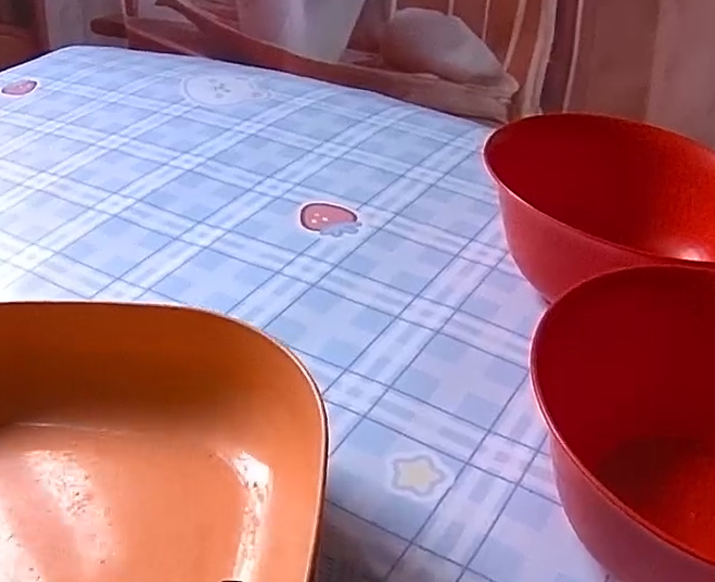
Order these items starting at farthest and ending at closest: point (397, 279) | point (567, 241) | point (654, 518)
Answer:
point (397, 279), point (567, 241), point (654, 518)

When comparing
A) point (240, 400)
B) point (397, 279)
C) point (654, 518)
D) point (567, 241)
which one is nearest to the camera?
point (240, 400)

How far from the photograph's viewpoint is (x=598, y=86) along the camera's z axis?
537 mm

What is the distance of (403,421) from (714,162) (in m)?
0.184

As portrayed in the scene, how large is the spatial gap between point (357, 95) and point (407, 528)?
34.0 cm

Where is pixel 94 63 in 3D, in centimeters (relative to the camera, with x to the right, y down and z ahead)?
(-18.3, -16.8, 54.6)

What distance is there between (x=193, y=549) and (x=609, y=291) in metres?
0.142

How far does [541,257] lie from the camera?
0.284 metres

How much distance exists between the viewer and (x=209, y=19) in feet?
2.239

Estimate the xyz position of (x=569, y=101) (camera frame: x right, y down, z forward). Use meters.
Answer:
(0.151, -0.137, 0.554)

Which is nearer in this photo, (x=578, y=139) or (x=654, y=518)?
(x=654, y=518)

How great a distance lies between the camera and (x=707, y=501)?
231 millimetres

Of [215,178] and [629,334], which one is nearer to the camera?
[629,334]

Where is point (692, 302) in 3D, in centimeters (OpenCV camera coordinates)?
(10.7, 0.1, 24.4)

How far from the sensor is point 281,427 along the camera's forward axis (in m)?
0.196

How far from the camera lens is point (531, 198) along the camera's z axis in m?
0.326

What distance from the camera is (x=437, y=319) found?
0.999 feet

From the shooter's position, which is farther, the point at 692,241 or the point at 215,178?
the point at 215,178

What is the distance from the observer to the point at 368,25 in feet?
1.968

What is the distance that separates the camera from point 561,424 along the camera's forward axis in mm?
219

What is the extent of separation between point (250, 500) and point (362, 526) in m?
0.043

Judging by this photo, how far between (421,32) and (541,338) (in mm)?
422

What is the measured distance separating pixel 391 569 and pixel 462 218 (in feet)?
0.643
